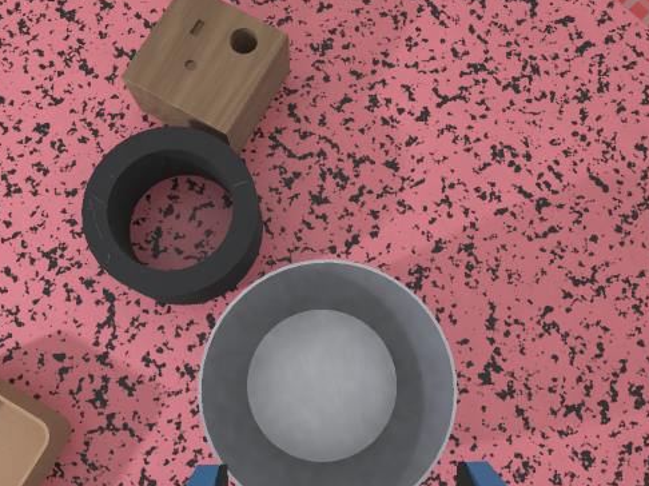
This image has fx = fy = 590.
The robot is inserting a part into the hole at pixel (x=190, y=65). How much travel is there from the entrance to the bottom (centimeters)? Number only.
0.3
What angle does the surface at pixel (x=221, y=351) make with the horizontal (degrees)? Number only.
83
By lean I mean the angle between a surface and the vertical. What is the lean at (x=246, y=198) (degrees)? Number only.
90
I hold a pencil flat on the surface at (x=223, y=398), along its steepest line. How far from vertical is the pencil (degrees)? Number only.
11
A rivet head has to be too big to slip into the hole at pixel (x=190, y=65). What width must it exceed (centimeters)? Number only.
0.7
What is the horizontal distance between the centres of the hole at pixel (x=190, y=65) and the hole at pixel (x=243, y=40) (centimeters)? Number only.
3.7
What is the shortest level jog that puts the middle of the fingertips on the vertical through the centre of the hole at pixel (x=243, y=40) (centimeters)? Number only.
24.5
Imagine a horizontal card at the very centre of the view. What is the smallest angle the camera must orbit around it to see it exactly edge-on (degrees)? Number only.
77
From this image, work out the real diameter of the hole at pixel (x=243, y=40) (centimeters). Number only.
1.8
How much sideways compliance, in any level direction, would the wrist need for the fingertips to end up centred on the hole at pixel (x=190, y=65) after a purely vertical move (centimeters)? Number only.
23.7
